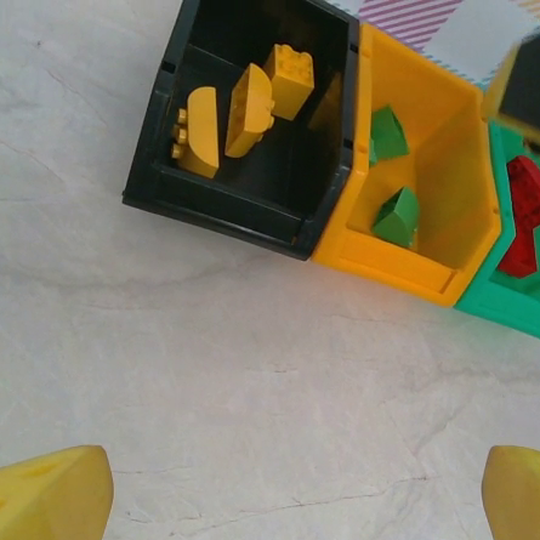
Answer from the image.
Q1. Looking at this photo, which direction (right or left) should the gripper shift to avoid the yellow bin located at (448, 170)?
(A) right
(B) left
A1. B

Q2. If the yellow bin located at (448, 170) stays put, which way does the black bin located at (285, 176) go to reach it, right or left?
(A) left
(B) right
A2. B

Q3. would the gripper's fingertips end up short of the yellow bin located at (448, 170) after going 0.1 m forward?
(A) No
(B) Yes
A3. B

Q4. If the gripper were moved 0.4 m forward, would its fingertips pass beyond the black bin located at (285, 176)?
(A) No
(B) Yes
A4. B

